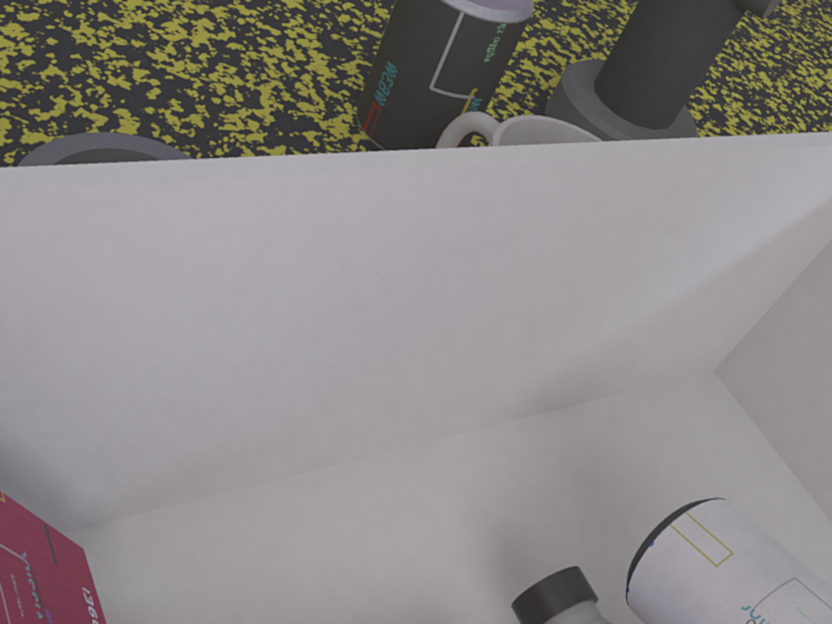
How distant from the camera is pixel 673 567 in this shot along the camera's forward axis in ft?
1.018

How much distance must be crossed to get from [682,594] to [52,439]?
0.683ft

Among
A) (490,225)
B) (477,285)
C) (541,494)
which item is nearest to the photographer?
(490,225)

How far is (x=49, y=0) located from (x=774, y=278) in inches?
17.31

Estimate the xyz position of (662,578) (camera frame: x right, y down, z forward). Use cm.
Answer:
(8.3, 8.9, 31.2)

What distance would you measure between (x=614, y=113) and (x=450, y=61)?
0.528 ft

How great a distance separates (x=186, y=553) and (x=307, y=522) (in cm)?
5.0

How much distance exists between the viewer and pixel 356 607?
355 millimetres

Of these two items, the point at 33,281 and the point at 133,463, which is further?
the point at 133,463

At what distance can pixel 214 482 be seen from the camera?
35.8 cm

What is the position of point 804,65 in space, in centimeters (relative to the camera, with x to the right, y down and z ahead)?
(37.6, -23.8, 89.9)

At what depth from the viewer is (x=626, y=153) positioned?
0.316 meters

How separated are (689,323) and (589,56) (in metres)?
0.363

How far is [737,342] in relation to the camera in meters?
0.509

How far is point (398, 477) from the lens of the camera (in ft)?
1.320

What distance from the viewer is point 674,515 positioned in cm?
32.2

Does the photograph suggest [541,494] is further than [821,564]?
No

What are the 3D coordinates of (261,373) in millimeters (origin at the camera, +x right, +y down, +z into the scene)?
(-52, 21, 315)

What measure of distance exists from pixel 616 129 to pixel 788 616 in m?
0.390

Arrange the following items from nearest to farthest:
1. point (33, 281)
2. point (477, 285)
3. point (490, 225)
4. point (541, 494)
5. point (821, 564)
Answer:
point (33, 281), point (490, 225), point (477, 285), point (541, 494), point (821, 564)

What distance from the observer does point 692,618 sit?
0.301m

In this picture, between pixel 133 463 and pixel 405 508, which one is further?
pixel 405 508

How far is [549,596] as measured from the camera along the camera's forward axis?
0.335 meters
